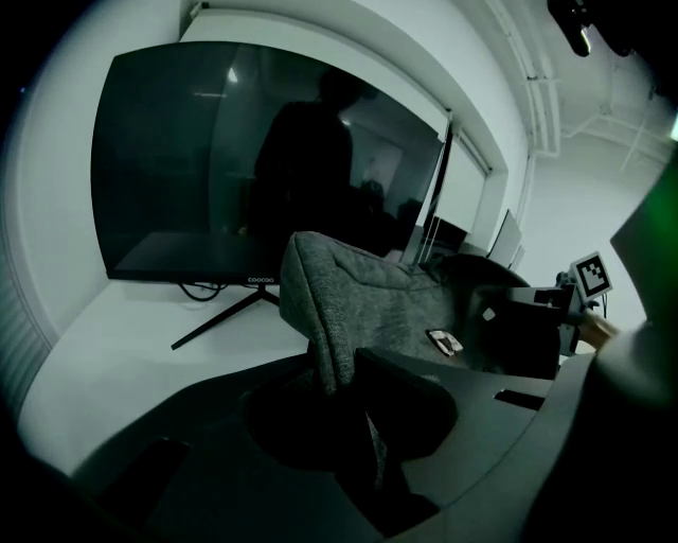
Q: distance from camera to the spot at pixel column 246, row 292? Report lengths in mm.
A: The spot at pixel column 246, row 292 sits about 361 millimetres away.
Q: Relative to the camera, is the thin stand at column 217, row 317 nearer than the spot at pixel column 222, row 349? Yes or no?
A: No
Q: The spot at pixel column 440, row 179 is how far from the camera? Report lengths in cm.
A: Somewhere near 81.0 centimetres.
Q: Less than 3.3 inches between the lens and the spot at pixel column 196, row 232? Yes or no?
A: No
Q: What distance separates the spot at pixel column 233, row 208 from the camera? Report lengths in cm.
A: I'd estimate 18.9 centimetres.
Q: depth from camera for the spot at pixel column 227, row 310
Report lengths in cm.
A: That's 29.1 centimetres.
